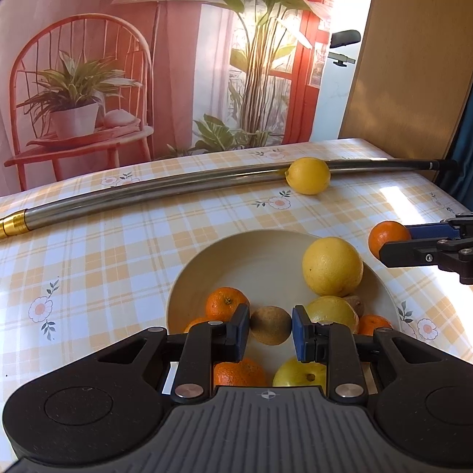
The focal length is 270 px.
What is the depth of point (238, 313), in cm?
12.7
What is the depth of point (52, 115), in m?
0.470
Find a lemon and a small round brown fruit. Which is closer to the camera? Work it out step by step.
Lemon: at (307, 174), depth ≈ 36.4 cm
Small round brown fruit: at (270, 324), depth ≈ 14.2 cm
Depths: 14.2 < 36.4
Answer: small round brown fruit
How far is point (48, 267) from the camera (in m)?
0.227
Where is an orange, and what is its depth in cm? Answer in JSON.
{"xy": [388, 230], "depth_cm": 19.6}
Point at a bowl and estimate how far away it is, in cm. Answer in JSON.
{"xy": [260, 263], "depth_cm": 27.1}
